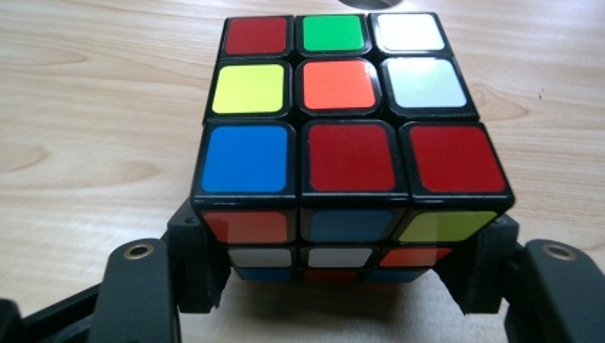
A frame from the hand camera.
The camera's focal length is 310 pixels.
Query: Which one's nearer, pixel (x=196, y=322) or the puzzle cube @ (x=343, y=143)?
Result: Out of pixel (x=196, y=322) and the puzzle cube @ (x=343, y=143), closest to the camera is the puzzle cube @ (x=343, y=143).
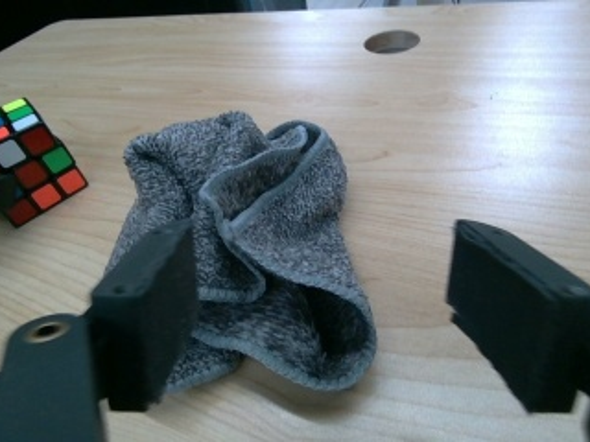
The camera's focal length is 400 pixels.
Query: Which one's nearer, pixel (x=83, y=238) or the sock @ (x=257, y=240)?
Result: Out of pixel (x=83, y=238) and the sock @ (x=257, y=240), closest to the camera is the sock @ (x=257, y=240).
